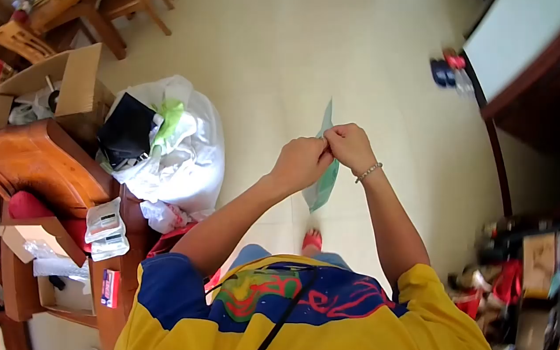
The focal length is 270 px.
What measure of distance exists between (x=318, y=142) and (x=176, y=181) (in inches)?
26.86

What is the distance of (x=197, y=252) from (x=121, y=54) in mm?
1973

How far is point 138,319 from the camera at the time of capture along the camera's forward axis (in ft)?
0.704

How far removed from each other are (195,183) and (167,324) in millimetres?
850

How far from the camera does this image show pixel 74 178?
0.709 meters

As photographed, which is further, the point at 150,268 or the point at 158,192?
the point at 158,192

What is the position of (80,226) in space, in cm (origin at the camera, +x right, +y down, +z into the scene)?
(-85.0, 24.7, 92.3)

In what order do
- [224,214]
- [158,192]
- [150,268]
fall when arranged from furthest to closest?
[158,192], [224,214], [150,268]

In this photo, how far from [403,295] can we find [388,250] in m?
0.081

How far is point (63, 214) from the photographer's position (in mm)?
881

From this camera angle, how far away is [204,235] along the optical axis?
396 mm

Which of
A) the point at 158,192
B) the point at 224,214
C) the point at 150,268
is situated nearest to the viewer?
the point at 150,268

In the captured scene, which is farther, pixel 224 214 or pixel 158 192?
pixel 158 192

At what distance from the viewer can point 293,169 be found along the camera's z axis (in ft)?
1.358

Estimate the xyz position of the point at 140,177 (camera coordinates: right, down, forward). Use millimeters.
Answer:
(-501, 18, 884)

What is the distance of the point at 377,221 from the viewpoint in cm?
42.9

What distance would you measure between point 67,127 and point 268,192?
0.743m

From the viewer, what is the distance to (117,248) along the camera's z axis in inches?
30.58

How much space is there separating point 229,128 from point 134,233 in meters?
1.075

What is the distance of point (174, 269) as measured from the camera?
0.322 m

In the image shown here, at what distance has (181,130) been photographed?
97.1cm

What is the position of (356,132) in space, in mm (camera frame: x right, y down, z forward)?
(130, -68, 438)
